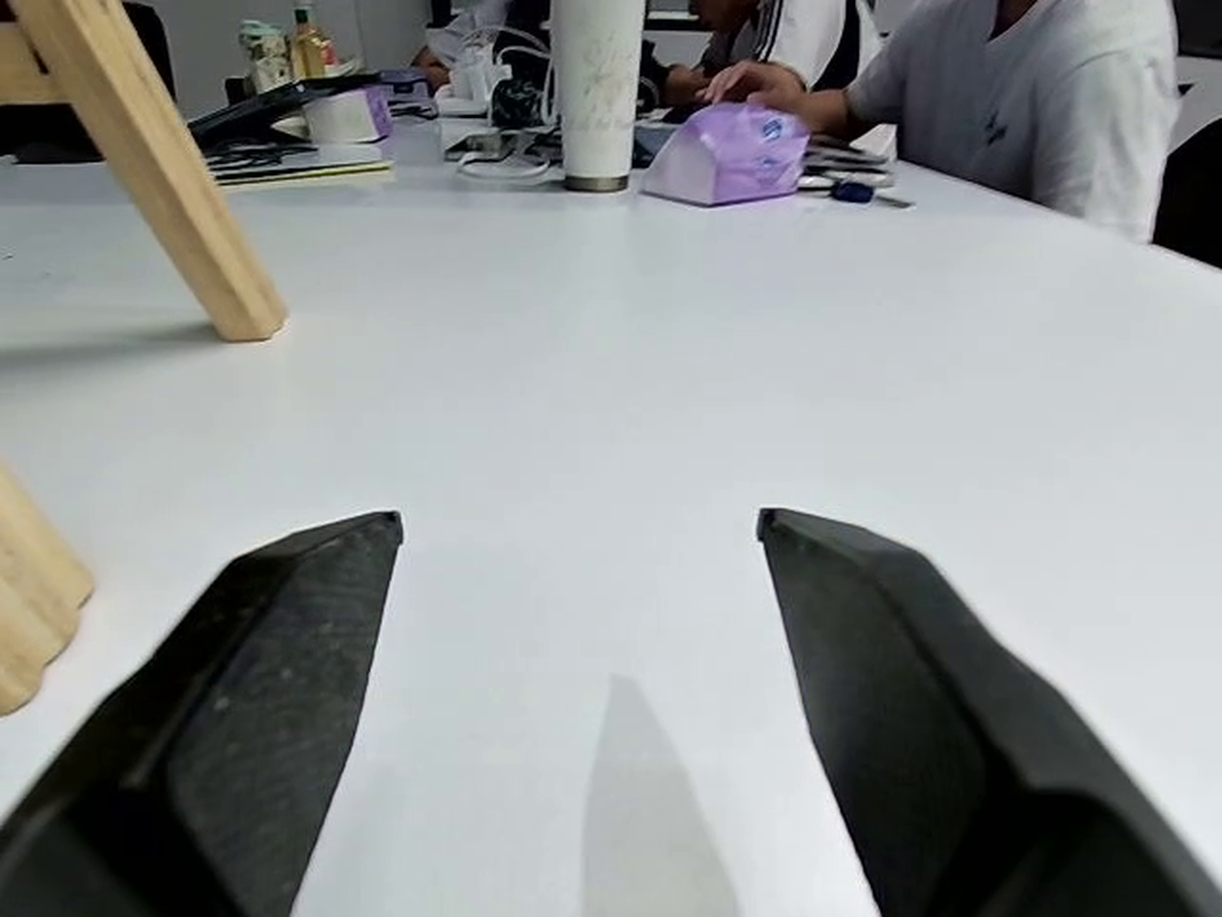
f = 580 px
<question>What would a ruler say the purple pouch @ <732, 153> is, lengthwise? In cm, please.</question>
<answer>12.5 centimeters, roughly.</answer>
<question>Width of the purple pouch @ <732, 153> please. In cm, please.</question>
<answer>Around 7.8 centimeters, I'd say.</answer>
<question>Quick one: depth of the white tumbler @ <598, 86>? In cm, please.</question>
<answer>Roughly 48.8 centimeters.</answer>
